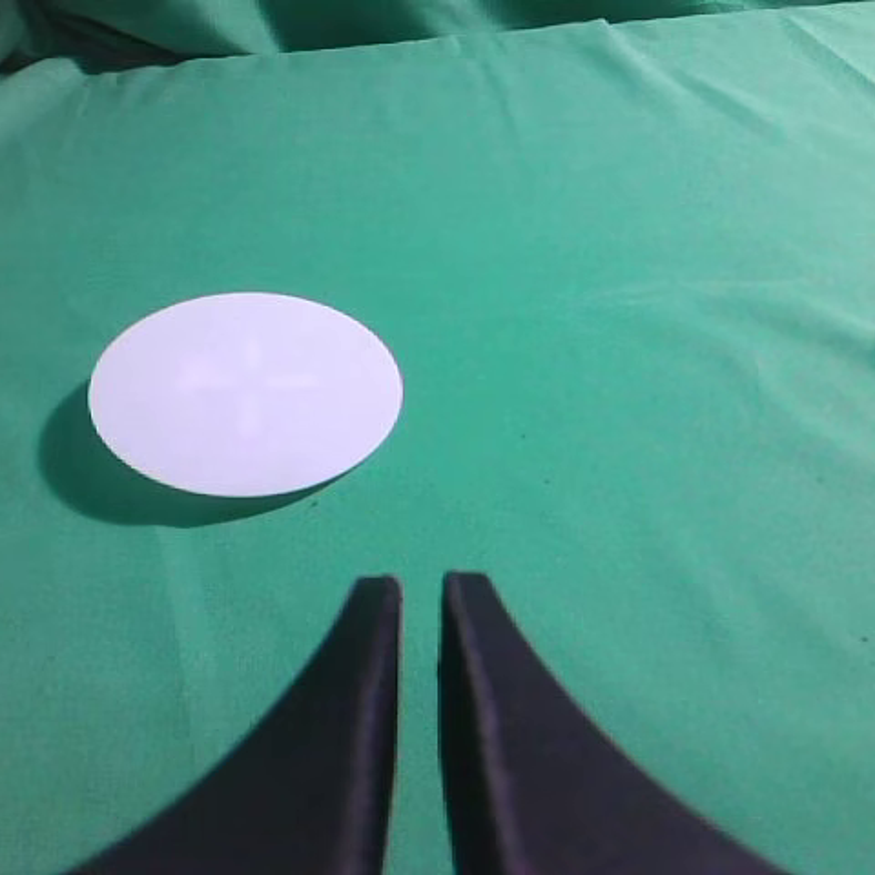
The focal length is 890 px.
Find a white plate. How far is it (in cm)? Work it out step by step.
Position in the image: (245, 394)
Endpoints: (88, 394), (403, 394)
Size in pixels = 403 - 88 = 315 px
True size ≈ 12.0 cm
Depth = focal length * true size / size in pixels = 890 * 12.0 / 315 = 33.9 cm
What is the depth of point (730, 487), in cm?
30.3
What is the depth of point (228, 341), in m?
0.37
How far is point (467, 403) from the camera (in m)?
0.35
